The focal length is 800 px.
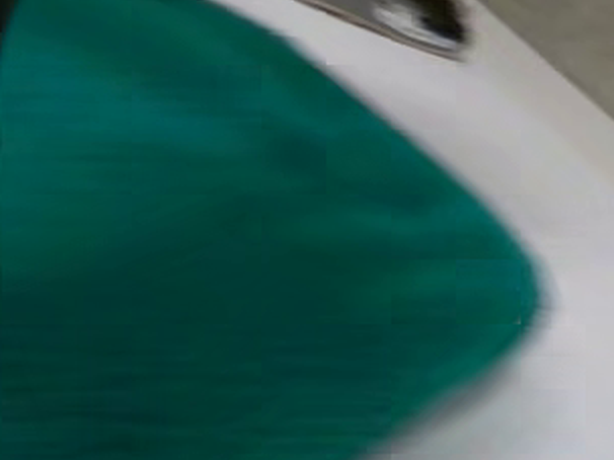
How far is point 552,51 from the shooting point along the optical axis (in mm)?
737

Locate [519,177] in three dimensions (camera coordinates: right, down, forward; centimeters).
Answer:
(11.9, -3.0, 43.9)

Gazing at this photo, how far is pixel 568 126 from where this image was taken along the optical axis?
586 millimetres

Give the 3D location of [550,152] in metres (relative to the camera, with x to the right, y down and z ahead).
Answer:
(0.159, -0.050, 0.508)

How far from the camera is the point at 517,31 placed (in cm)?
76.4

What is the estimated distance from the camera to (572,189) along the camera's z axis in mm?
471

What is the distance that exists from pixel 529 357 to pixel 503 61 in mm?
394

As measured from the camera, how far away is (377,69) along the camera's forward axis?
45.6cm

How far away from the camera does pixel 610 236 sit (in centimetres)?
44.1

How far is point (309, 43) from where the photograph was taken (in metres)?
0.432

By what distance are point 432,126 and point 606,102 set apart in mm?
345

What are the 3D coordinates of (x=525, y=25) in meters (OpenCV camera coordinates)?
(0.215, -0.201, 0.757)

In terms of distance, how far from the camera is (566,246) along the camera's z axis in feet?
1.303

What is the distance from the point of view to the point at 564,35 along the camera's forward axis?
2.388 ft

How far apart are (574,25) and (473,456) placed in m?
0.582
